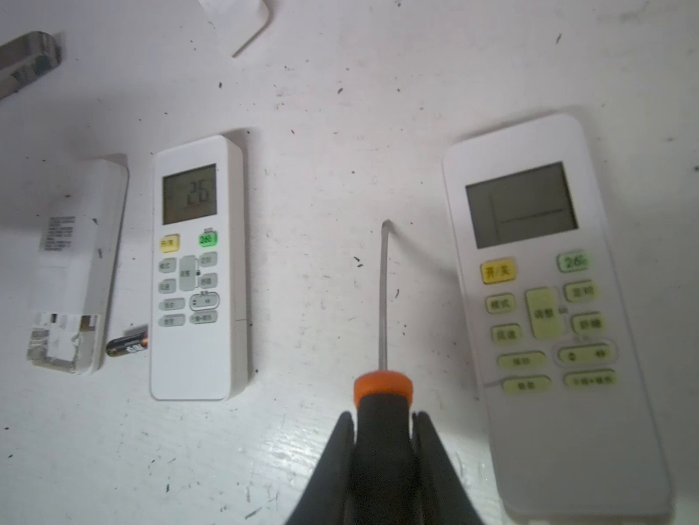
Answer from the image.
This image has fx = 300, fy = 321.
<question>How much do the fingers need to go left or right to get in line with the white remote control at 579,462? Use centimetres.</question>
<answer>right 6.7 cm</answer>
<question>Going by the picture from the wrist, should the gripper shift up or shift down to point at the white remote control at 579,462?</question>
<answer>down</answer>
